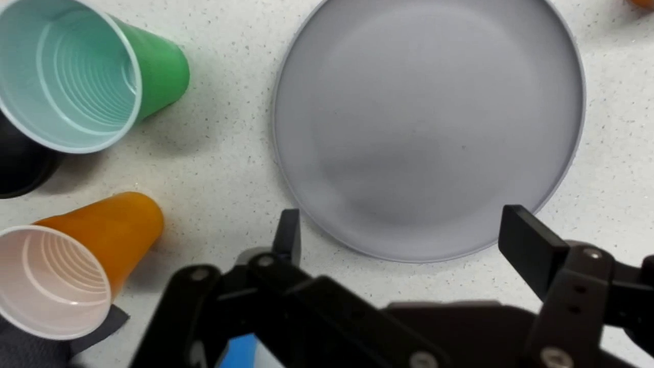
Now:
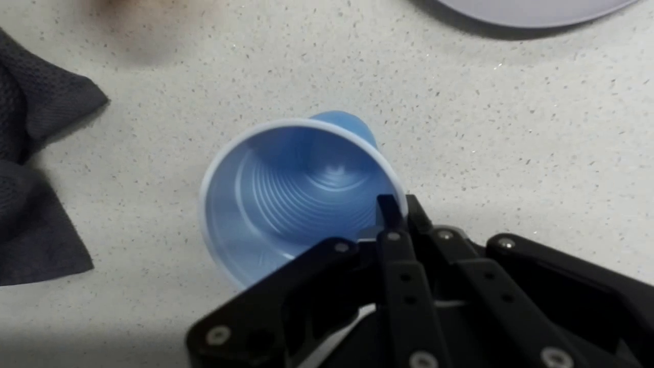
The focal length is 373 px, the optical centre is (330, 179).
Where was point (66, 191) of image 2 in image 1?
out of view
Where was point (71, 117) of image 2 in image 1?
[103, 337]
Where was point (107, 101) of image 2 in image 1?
[127, 318]
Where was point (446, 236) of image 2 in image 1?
on the gripper
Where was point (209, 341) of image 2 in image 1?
on the gripper
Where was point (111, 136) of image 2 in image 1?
[132, 339]
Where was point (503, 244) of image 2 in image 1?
on the gripper
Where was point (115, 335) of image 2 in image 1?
out of view
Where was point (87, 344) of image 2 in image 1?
out of view
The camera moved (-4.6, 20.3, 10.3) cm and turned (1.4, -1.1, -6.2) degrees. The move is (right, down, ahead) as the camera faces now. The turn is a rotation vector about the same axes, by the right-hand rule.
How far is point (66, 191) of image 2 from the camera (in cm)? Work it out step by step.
Match in image 1: out of view, so can't triangulate
Estimated depth ≈ 33.8 cm
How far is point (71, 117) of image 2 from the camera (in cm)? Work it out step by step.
Match in image 1: (103, 337)
Lens distortion: small
Without the rotation = (103, 337) rotated by (-1.4, 1.1, 6.2) degrees = (94, 321)
Parallax in y = 321 − 117 = 204 px
Pixels from centre = 321 − 179 = 142 px
Depth = (focal length × move down − pixels from centre × move ahead) ÷ parallax = (373 × 20.3 − 142 × 10.3) ÷ 204 = (7571.9 − 1462.6) ÷ 204 = 6109.3 ÷ 204 = 29.9 cm
